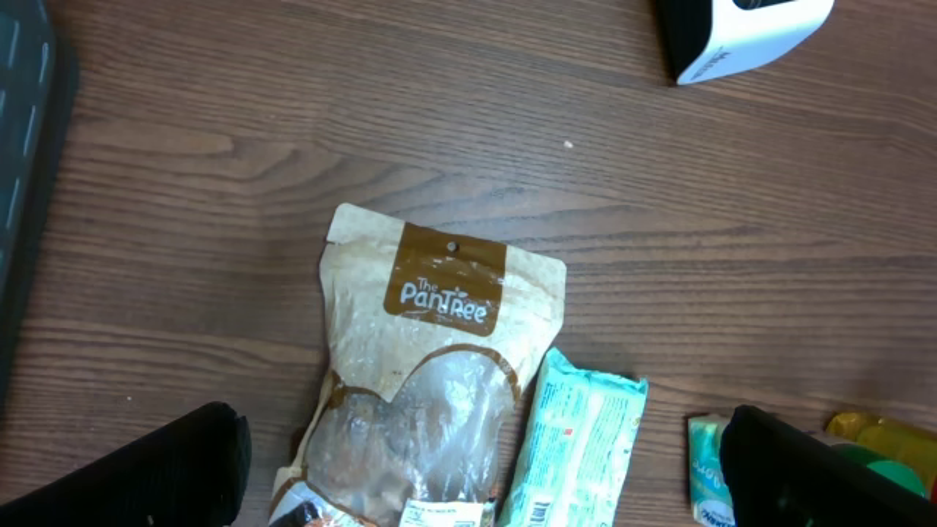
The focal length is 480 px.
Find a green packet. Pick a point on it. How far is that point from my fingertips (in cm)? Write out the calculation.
Where the fingertips would meet: pixel (465, 432), depth ≈ 9.5 cm
Green packet: pixel (574, 460), depth ≈ 30.9 cm
Ahead = object depth − fingertip depth = 30.9 − 9.5 = 21.4 cm
Right of the fingertips ≈ 6.9 cm
Down from the fingertips ≈ 9.4 cm
Distance = √(ahead² + right² + down²) = √(21.4² + 6.9² + 9.4²) = 24.4 cm
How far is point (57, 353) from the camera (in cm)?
27.5
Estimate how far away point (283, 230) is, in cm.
29.7
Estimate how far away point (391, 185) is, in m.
0.309
